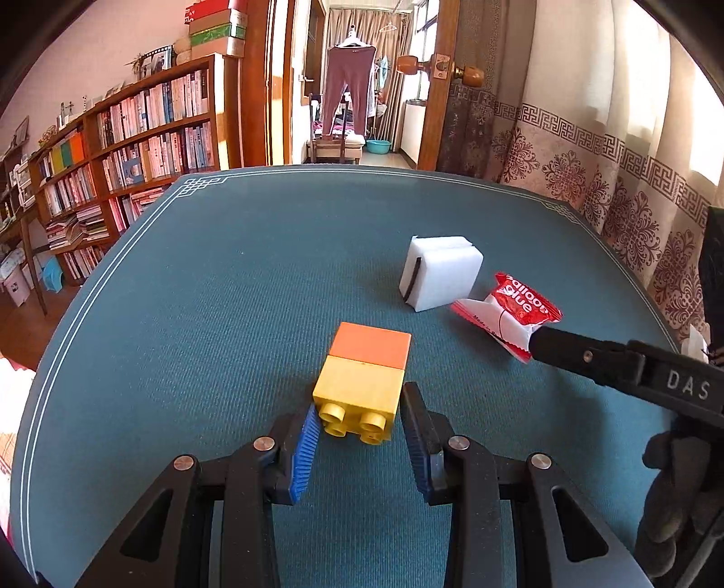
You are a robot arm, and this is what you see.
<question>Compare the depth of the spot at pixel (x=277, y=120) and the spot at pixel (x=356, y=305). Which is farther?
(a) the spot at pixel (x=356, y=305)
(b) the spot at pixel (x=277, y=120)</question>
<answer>(b)</answer>
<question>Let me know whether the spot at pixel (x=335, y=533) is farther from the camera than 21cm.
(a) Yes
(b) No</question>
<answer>(b)</answer>
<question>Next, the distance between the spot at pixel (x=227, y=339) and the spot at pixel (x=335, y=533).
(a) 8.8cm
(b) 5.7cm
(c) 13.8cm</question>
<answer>(c)</answer>
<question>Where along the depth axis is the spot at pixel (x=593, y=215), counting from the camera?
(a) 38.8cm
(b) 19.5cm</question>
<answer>(a)</answer>
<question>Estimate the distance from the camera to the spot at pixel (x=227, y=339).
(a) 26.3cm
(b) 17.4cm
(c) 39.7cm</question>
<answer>(b)</answer>
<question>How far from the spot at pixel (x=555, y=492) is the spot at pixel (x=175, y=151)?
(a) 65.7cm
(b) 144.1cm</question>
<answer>(b)</answer>
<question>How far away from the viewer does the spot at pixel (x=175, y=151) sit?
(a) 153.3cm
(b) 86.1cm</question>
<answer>(b)</answer>
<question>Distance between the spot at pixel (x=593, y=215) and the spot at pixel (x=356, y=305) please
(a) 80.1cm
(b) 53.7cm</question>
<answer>(b)</answer>
